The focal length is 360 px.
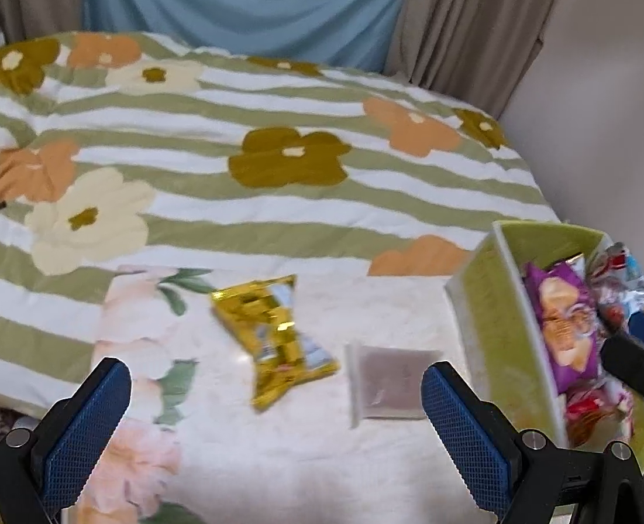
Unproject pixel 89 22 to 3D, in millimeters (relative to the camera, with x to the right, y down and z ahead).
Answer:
(-899, -984, 992)

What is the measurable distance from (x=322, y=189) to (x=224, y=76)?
0.49 m

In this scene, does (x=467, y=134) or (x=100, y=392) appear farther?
(x=467, y=134)

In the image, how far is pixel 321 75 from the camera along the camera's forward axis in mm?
1055

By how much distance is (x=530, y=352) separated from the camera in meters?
0.28

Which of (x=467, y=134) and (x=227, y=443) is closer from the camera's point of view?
(x=227, y=443)

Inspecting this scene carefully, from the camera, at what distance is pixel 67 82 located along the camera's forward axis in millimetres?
733

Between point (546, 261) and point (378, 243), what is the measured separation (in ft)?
1.13

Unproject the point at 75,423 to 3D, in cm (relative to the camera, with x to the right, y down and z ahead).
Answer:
(-5.7, 3.9, 6.4)

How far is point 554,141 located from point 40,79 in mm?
1671

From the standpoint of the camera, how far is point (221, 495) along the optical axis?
0.822 feet

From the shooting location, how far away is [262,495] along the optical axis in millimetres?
260

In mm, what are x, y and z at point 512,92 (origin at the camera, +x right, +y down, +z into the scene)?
(827, -704, 1260)

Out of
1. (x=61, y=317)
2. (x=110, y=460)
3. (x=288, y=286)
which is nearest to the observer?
(x=110, y=460)

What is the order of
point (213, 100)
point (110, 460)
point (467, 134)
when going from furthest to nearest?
point (467, 134) > point (213, 100) > point (110, 460)

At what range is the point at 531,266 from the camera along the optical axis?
0.31 meters

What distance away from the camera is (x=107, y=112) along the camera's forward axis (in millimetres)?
724

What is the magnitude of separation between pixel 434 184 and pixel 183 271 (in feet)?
2.28

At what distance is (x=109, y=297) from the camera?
32.7 cm

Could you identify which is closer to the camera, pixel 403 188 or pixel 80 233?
pixel 80 233

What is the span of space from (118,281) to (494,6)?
5.039 ft

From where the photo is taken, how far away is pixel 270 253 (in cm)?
62.7

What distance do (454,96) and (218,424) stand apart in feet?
5.22
